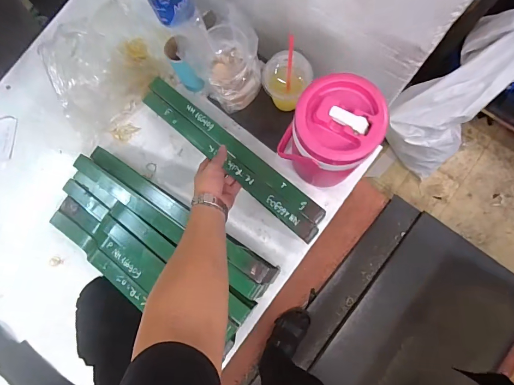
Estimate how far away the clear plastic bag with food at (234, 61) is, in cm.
65.5
